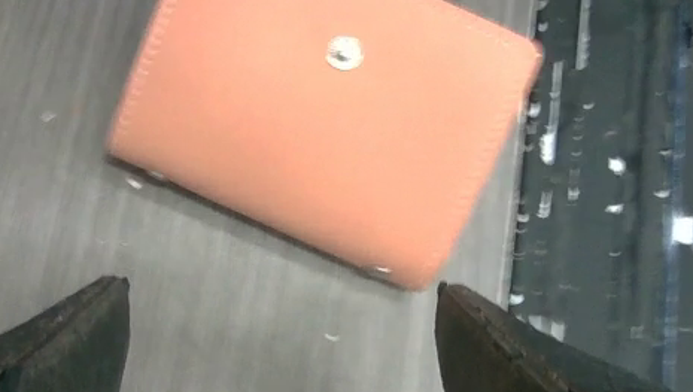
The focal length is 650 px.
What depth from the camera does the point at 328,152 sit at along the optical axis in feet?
0.60

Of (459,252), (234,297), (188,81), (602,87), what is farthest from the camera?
(602,87)

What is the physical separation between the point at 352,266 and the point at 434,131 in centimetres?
5.2

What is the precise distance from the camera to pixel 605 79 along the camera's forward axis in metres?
0.26

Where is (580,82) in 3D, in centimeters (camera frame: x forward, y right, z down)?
(25.2, 8.8, -4.2)

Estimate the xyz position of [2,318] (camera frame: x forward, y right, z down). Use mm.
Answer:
(175, -98, 35)

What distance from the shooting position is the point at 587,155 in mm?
246

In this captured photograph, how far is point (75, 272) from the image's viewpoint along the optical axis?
18.3cm

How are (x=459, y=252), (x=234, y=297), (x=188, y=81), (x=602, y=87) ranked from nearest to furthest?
(x=188, y=81) → (x=234, y=297) → (x=459, y=252) → (x=602, y=87)

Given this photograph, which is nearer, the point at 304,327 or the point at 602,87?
the point at 304,327

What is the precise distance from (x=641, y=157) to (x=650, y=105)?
22 millimetres

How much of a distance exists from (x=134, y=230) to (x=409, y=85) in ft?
0.30

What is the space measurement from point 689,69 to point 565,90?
5.5cm

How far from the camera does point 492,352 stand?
0.353 feet

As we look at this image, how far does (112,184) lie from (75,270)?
2.8 centimetres

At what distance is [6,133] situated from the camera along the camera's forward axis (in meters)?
0.19

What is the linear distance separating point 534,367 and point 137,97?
128 millimetres

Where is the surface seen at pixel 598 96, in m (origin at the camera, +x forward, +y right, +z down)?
(0.253, 0.094, -0.037)

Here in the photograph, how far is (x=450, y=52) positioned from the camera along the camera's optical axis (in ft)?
0.60

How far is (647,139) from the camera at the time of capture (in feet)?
0.83

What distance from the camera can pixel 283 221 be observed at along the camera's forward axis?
190 mm

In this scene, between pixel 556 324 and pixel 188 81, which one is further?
pixel 556 324
